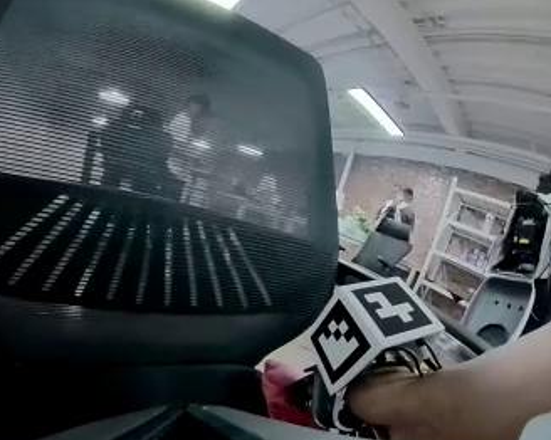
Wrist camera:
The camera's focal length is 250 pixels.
Input: From the camera's point of view, is the spot at (207, 98) more than 360 mm away? Reply YES or NO.
Output: NO
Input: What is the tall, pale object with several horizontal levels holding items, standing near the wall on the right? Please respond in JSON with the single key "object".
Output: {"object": "shelving unit"}
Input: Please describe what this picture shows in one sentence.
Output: The picture shows an indoor workspace with a large black mesh chair back in the left foreground, a cube bearing black-and-white markers beside a person's arm at the lower right, and a person near a brick wall in the background.
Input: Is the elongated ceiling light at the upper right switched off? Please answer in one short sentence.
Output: No, the ceiling light is switched on.
